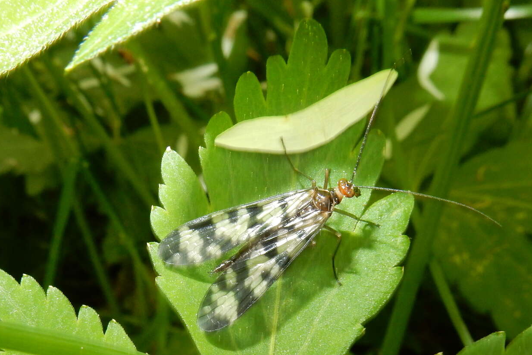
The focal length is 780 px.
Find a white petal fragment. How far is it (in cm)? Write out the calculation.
Location: (308, 120)
Endpoints: (217, 145), (397, 76)
Size in pixels = sqrt((397 - 217)**2 + (145 - 76)**2) = 193 px
Actual size ~ 1.7 cm
Depth = focal length * actual size / size in pixels = 780 * 1.7 / 193 = 6.9 cm
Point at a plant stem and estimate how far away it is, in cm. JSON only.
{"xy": [447, 165], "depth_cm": 8.2}
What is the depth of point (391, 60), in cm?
10.2
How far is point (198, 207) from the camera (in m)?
0.067
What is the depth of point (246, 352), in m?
0.066
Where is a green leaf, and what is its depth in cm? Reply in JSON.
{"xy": [309, 289], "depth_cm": 6.7}
